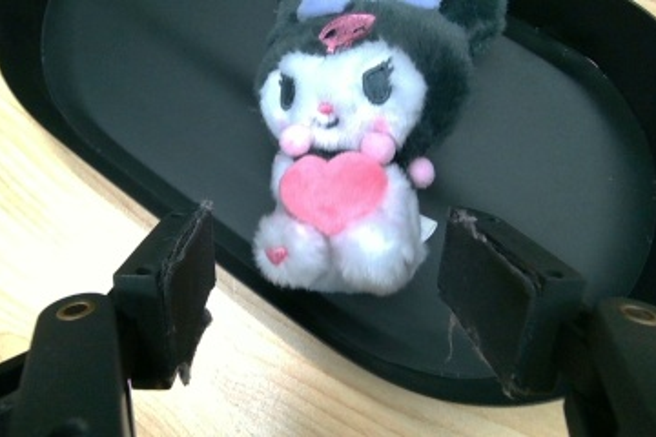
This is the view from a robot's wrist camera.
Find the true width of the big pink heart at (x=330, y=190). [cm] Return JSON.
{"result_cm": 2.5}
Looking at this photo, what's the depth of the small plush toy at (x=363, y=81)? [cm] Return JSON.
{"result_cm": 11.9}
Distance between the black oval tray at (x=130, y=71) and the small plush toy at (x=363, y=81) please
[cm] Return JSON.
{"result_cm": 12.3}
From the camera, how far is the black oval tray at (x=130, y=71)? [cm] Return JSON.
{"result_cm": 18.7}
